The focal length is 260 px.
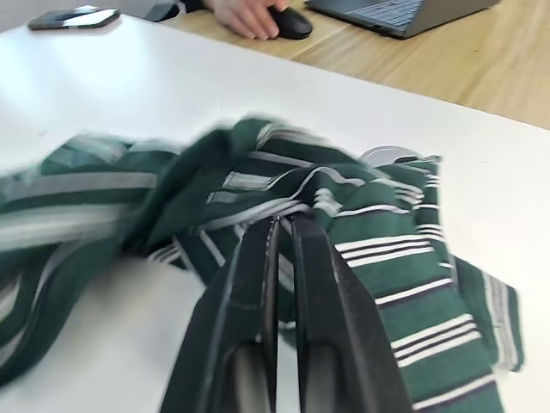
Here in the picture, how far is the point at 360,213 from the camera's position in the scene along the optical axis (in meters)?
0.112

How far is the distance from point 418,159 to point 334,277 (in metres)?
0.174

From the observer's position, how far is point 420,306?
100 mm

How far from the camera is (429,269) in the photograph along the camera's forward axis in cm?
10.8

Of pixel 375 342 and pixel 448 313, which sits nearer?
pixel 375 342

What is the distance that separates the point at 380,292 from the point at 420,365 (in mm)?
27

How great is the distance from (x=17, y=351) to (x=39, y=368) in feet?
0.047

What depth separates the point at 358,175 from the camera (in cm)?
12.2

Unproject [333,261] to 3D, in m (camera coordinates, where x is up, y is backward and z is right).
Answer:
(-0.011, -0.067, 0.015)

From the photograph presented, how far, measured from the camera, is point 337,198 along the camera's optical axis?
11.3 cm

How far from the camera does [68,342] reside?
13.7 cm

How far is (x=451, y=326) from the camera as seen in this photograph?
99 mm

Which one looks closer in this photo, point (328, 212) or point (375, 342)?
point (375, 342)

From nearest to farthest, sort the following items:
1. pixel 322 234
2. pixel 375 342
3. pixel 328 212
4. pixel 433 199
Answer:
pixel 375 342
pixel 322 234
pixel 328 212
pixel 433 199

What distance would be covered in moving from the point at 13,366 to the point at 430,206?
0.241 meters

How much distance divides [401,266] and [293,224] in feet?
0.177

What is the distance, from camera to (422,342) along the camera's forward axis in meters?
0.095

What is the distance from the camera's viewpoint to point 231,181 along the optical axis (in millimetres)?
130

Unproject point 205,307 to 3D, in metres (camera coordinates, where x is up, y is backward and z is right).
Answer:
(-0.020, -0.060, -0.016)

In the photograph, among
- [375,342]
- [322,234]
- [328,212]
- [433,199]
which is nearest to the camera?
[375,342]

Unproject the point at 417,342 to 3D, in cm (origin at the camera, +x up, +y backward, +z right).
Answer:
(-4.4, -9.4, 5.1)

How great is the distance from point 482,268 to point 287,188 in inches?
4.46

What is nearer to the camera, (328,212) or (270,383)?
(270,383)
